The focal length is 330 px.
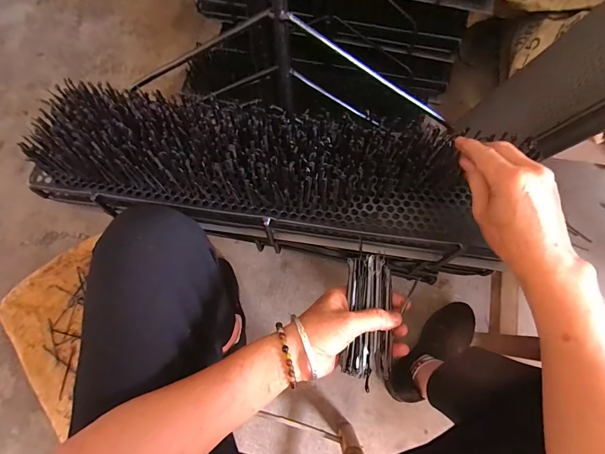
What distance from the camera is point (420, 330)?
0.743 meters

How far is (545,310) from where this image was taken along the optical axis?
0.843 feet

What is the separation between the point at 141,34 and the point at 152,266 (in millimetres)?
1030

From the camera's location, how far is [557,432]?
0.254m

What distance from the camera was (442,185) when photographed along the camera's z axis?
16.02 inches

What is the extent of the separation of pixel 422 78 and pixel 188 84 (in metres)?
0.599

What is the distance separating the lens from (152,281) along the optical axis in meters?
0.317

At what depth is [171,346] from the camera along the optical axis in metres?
0.328

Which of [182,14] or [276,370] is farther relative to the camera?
[182,14]

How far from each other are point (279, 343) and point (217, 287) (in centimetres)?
13.4

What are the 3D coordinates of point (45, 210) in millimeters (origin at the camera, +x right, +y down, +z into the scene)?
(-678, -45, 865)

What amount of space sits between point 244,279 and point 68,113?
0.515 metres

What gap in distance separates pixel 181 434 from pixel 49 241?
847 mm

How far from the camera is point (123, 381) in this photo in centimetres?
31.0

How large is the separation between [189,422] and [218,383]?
36mm

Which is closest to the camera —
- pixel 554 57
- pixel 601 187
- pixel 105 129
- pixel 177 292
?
pixel 177 292

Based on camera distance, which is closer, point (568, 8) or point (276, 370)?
point (276, 370)

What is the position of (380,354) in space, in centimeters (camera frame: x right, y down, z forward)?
(7.8, 12.7, 32.6)

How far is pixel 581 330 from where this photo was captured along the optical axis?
0.240 m

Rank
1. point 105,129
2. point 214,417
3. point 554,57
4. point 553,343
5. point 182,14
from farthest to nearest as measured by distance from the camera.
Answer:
point 182,14 > point 554,57 > point 105,129 > point 214,417 > point 553,343

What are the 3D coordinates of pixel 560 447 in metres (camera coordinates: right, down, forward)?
(0.197, 0.169, 0.251)

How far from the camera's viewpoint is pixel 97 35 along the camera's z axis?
1.004 meters
